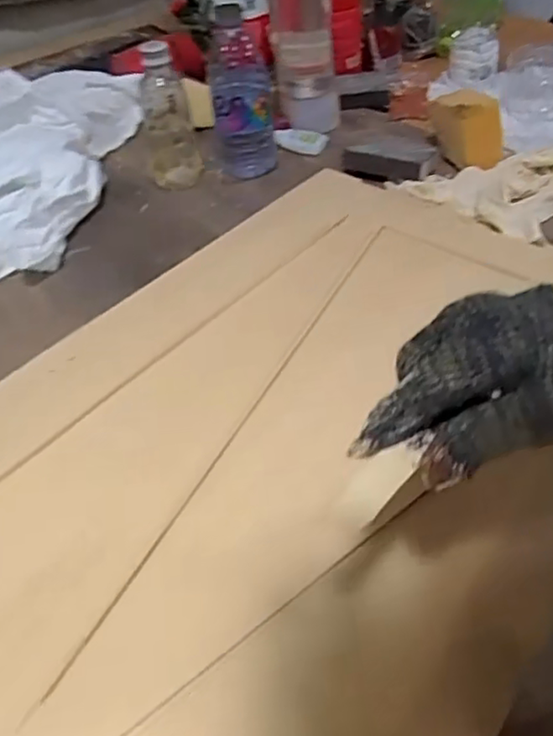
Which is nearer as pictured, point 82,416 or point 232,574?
point 232,574

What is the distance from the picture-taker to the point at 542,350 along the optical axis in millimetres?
263

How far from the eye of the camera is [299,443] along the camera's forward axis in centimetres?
46.2

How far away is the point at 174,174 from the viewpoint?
2.491 feet

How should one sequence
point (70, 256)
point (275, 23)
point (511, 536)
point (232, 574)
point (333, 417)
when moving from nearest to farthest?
1. point (511, 536)
2. point (232, 574)
3. point (333, 417)
4. point (70, 256)
5. point (275, 23)

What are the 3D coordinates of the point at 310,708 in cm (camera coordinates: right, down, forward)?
(1.8, 16.7, 33.6)

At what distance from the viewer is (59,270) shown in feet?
2.21

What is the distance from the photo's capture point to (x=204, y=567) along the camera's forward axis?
42.7 cm

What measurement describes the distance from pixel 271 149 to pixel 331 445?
1.393 ft

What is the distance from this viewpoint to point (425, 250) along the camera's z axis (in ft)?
1.96

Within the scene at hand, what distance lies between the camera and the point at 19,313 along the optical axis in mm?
635

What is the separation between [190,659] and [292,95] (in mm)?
669

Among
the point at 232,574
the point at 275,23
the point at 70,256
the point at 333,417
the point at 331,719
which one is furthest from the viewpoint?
the point at 275,23

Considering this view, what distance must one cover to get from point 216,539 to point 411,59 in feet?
2.70

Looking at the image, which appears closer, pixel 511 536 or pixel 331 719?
pixel 331 719

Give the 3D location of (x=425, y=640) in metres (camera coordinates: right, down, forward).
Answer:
(0.079, 0.142, 0.350)

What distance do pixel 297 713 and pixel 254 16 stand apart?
826 millimetres

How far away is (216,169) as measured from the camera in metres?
0.79

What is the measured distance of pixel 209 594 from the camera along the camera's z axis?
421mm

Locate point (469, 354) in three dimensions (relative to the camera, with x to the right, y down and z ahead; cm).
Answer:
(8.3, -0.7, 27.0)

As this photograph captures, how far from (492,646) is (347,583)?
8.4 centimetres

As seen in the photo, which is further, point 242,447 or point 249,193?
point 249,193

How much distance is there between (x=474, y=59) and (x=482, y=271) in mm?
413
